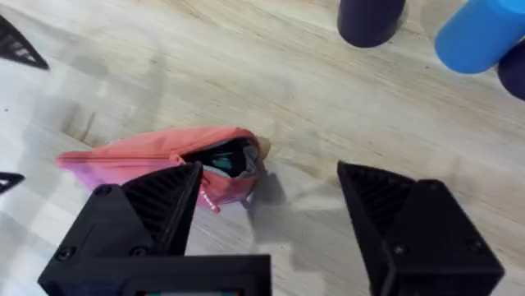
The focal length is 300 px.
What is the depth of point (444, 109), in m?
0.35
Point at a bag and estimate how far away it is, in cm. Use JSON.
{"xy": [126, 151], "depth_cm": 31.6}
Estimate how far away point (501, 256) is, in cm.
31.7
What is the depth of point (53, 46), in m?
0.46
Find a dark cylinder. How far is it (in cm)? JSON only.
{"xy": [369, 16], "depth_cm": 32.5}
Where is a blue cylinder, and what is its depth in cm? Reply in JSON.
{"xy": [484, 30], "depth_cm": 29.1}
